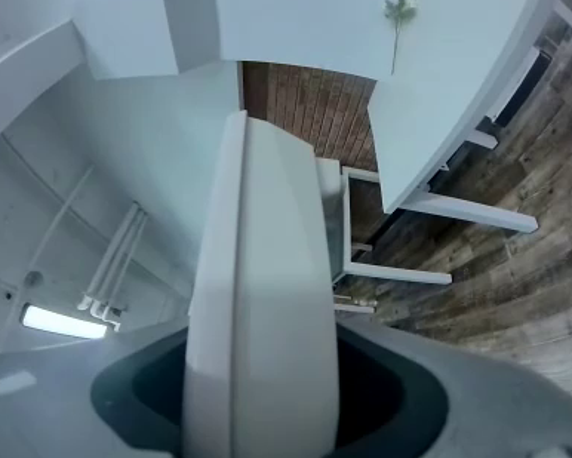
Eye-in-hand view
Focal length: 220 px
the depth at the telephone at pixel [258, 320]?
It's roughly 7.7 centimetres from the lens.

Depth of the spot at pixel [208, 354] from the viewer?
I'd say 6.9 centimetres.

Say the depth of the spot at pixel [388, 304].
Depth: 172.2 centimetres.

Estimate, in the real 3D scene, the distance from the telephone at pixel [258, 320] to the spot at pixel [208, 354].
They're about 2.1 centimetres apart.

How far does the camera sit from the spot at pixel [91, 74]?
Looks like 84.8 centimetres.

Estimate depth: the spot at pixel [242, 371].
Somewhere near 6.9 centimetres.

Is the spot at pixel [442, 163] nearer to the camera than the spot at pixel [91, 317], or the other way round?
That would be the spot at pixel [442, 163].

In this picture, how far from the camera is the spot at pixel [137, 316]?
It's roughly 272.8 centimetres from the lens.

